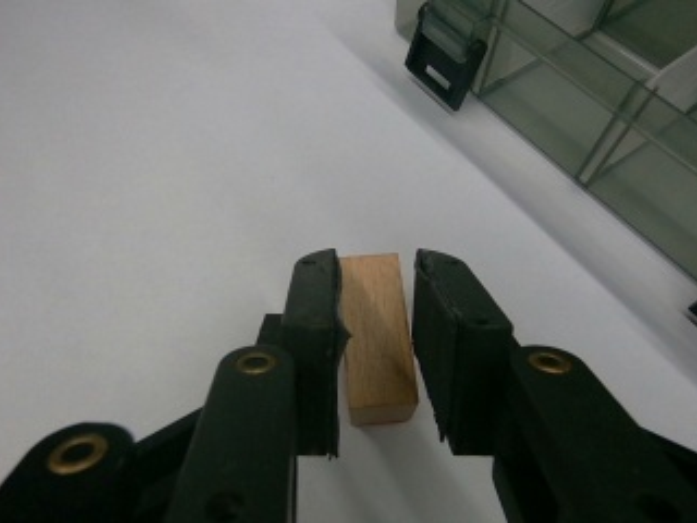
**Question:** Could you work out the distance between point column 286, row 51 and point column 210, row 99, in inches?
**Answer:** 1.4 inches or so.

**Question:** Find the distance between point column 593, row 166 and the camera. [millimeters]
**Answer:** 143 millimeters or so.

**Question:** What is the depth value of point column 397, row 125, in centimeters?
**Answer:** Somewhere near 16.6 centimeters.

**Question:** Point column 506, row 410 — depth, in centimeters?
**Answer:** Roughly 7.0 centimeters.

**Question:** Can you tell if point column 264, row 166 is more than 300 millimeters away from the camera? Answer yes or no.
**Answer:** no

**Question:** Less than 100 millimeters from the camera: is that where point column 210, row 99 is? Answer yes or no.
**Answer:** no

